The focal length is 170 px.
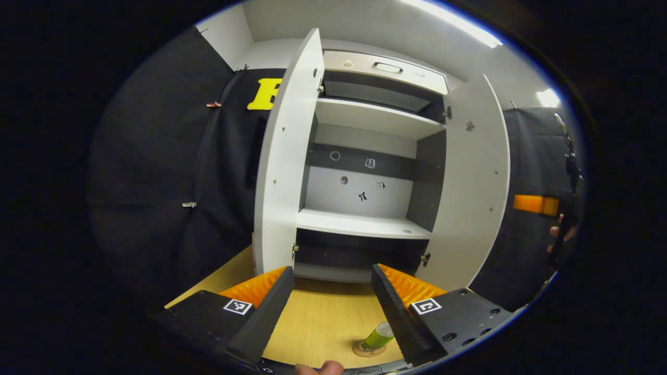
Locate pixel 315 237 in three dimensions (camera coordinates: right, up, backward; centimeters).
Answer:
(-8.2, -24.2, -72.7)

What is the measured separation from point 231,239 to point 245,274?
30.7 cm

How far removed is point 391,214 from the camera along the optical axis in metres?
0.764

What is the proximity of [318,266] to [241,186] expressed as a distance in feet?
1.976

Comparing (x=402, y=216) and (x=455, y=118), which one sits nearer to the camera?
(x=455, y=118)

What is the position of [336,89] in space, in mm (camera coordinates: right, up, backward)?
(17, 510, -613)

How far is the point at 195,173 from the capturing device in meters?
0.660

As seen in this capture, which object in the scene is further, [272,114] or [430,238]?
[430,238]

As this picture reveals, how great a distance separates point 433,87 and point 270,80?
95.6 cm

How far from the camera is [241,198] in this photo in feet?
2.590

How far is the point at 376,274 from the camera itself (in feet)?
0.407

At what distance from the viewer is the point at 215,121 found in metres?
0.703

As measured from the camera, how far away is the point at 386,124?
0.610 metres

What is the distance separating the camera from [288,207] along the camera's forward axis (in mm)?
358

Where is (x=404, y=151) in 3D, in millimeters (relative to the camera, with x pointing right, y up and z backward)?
(352, 218, -745)

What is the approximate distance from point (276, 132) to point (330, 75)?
19.12 inches

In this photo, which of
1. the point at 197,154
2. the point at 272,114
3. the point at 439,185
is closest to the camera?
the point at 272,114

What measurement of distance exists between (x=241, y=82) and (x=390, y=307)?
1.300 metres

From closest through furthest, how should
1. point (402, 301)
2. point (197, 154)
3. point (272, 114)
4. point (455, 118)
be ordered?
point (402, 301) → point (272, 114) → point (455, 118) → point (197, 154)

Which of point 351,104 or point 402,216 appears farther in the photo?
point 402,216

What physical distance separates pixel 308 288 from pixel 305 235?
274 millimetres

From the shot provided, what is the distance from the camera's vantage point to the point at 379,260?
0.635 m

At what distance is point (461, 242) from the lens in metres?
0.327
